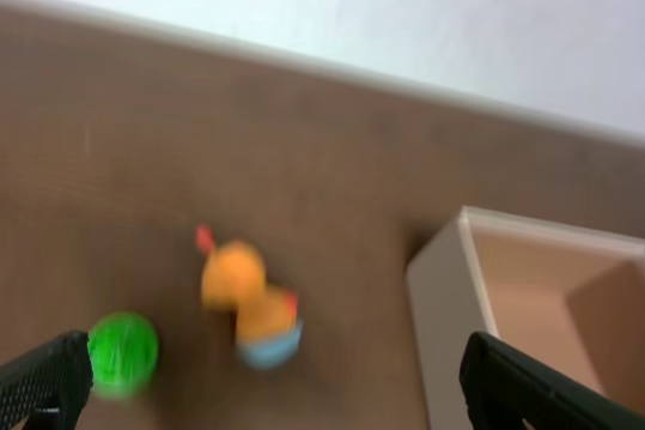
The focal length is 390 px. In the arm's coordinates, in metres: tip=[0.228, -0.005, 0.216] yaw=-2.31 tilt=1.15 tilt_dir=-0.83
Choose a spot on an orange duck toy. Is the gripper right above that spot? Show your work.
Orange duck toy: at (237, 290)
Spot straight below the gripper: below the picture
Gap right in the picture ≈ 0.012 m
Gap up in the picture ≈ 0.113 m
Picture right, in the arm's axes = (cos(yaw), sin(yaw)) = (cos(-2.31), sin(-2.31)) = (-0.674, -0.739)
Picture up, in the arm's axes = (-sin(yaw), cos(yaw)) = (0.739, -0.674)
Move = gap right × picture right + gap up × picture up = 0.012 × (-0.674, -0.739) + 0.113 × (0.739, -0.674) = (0.075, -0.085) m
Target = tip + move = (0.228, -0.005) + (0.075, -0.085) = (0.303, -0.090) m
Length of the move = √(0.075² + (-0.085)²) = 0.113 m
Lined up (within 0.02 m)? 0.113 ≥ 0.02, so no
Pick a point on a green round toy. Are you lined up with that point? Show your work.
Green round toy: at (122, 344)
Spot straight below the gripper: below the picture
Gap right in the picture ≈ -0.067 m
Gap up in the picture ≈ 0.070 m
Picture right, in the arm's axes = (cos(yaw), sin(yaw)) = (cos(-2.31), sin(-2.31)) = (-0.674, -0.739)
Picture up, in the arm's axes = (-sin(yaw), cos(yaw)) = (0.739, -0.674)
Move = gap right × picture right + gap up × picture up = -0.067 × (-0.674, -0.739) + 0.070 × (0.739, -0.674) = (0.097, 0.002) m
Target = tip + move = (0.228, -0.005) + (0.097, 0.002) = (0.325, -0.003) m
Length of the move = √(0.097² + 0.002²) = 0.097 m
Lined up (within 0.02 m)? 0.097 ≥ 0.02, so no
